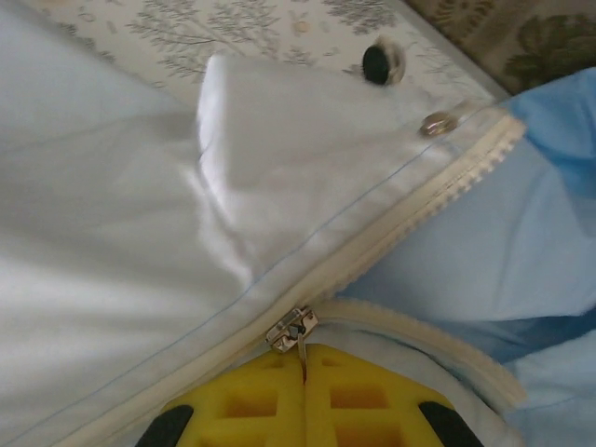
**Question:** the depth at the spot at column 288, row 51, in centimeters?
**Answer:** 22.6

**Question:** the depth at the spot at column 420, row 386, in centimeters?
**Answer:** 6.8

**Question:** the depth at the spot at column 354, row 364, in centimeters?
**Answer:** 7.7

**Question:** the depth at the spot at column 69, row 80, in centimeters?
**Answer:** 20.2

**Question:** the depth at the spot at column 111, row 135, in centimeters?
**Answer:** 19.5

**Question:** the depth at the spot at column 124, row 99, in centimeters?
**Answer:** 20.6

